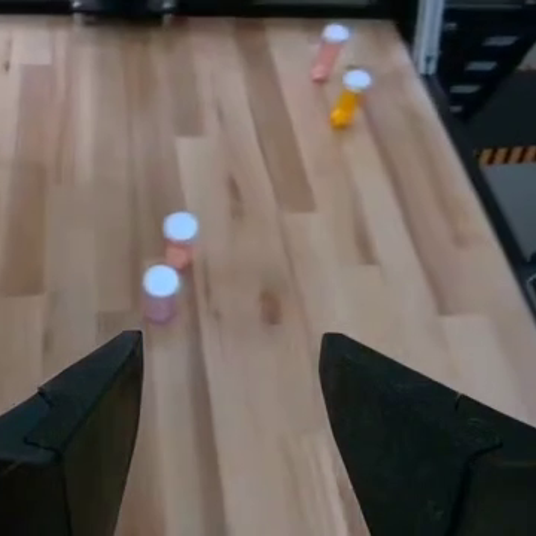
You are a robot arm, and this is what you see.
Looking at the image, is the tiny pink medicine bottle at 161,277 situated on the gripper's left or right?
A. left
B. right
A.
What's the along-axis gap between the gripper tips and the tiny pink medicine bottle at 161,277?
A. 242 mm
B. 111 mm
A.
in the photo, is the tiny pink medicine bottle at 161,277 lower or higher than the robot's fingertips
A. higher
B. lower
A.
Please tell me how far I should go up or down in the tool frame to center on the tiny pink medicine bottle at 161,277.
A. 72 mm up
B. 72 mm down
B.
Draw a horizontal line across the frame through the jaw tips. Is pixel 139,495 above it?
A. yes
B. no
B.
